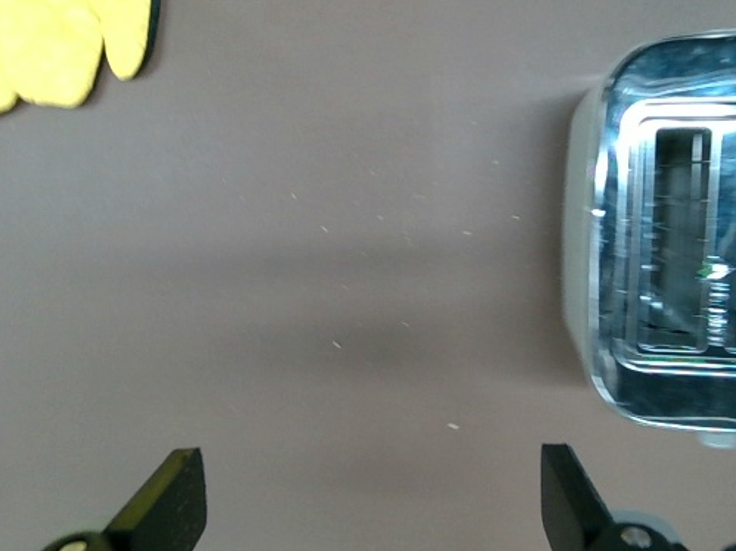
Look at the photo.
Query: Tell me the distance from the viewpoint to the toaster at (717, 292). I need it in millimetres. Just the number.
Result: 337
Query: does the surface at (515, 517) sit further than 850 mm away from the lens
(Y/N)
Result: N
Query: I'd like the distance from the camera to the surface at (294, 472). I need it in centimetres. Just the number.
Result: 62.5
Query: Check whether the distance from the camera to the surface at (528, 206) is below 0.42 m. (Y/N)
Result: N
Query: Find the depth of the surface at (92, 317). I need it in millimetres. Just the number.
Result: 653
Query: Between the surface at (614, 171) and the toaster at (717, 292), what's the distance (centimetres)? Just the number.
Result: 9.9
